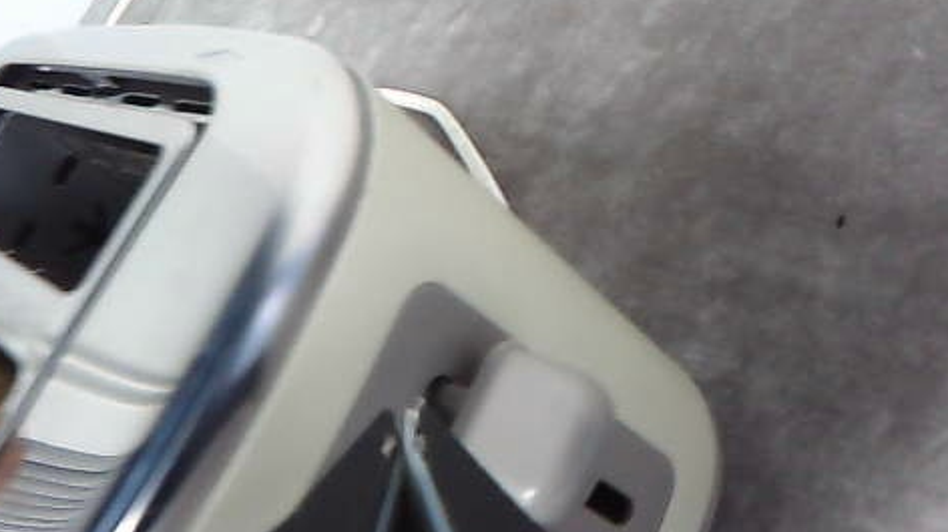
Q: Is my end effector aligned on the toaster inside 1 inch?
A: Nope
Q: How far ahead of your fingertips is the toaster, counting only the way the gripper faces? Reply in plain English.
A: Something like 1.6 inches.
